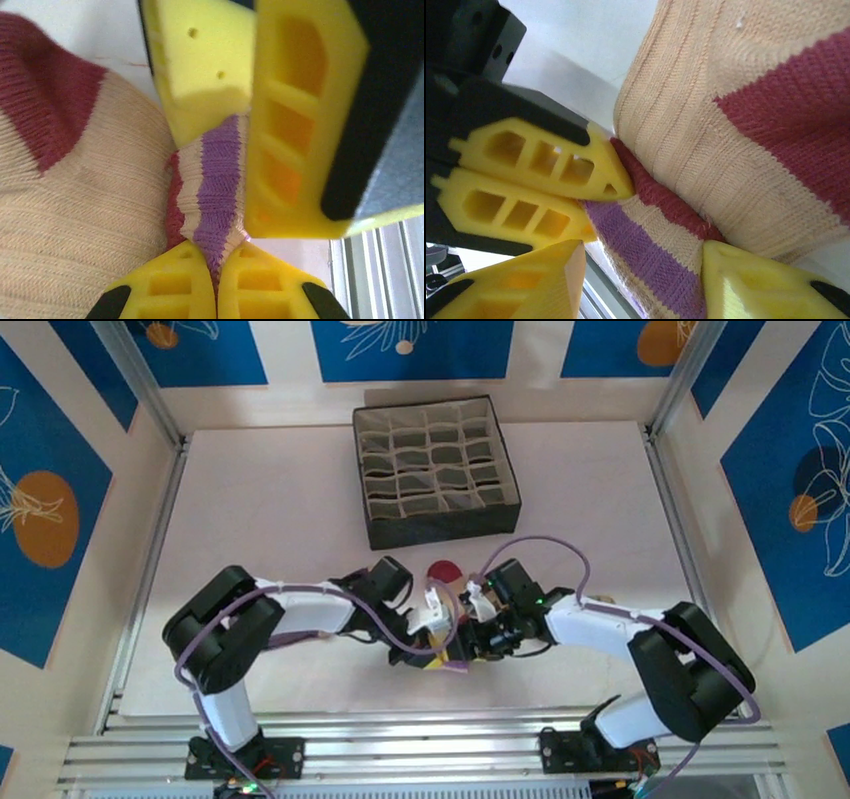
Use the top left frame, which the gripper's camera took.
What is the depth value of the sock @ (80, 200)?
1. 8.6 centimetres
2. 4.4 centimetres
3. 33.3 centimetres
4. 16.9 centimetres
1.
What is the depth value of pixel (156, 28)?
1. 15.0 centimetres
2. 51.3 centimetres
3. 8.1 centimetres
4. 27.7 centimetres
3.
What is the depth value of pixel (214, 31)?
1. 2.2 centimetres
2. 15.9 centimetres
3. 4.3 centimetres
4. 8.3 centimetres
4.
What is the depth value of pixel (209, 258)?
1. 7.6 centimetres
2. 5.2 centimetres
1.
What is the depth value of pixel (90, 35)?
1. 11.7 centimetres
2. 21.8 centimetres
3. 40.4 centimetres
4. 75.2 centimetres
1.
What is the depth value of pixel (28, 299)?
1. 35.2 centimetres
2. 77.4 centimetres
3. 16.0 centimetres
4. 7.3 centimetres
4.
